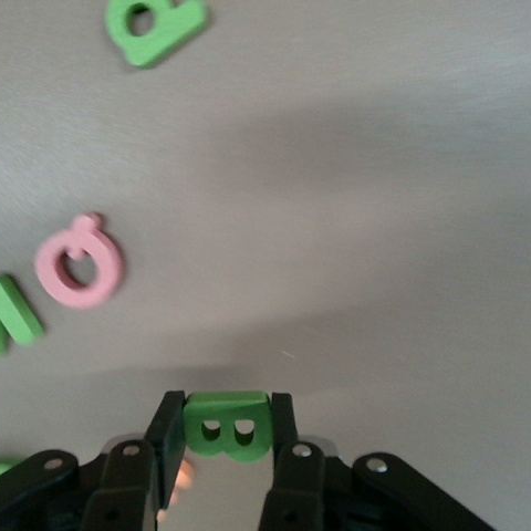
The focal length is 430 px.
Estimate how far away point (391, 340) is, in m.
0.192
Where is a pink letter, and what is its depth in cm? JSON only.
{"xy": [84, 240], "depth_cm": 17.1}
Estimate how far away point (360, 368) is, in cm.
19.5
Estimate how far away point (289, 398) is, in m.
0.154
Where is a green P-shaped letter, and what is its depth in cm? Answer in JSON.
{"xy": [177, 22], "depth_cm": 15.2}
